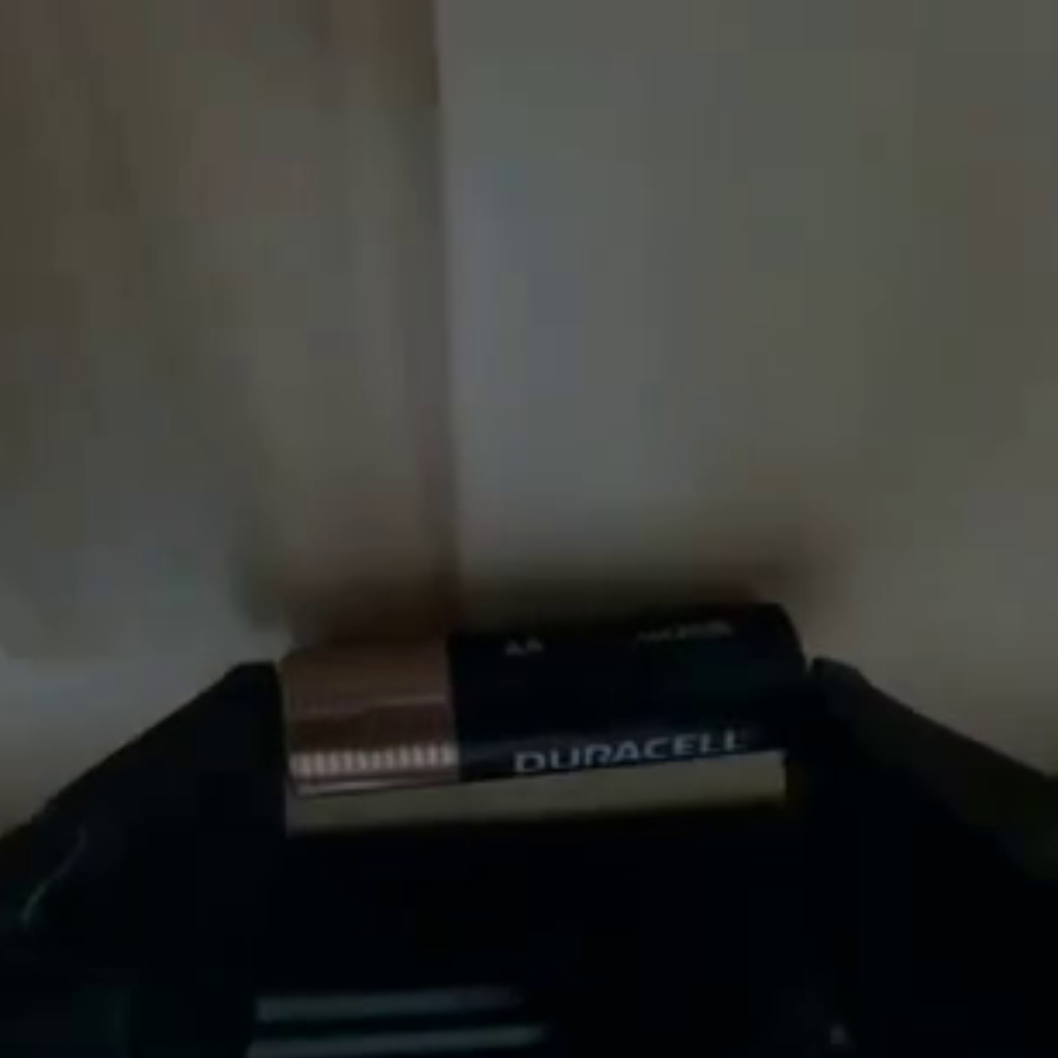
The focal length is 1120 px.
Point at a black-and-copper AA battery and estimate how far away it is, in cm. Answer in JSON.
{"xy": [649, 690], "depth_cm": 9.9}
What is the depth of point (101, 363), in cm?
8.5
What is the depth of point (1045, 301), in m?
0.083
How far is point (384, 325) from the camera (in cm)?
8.3
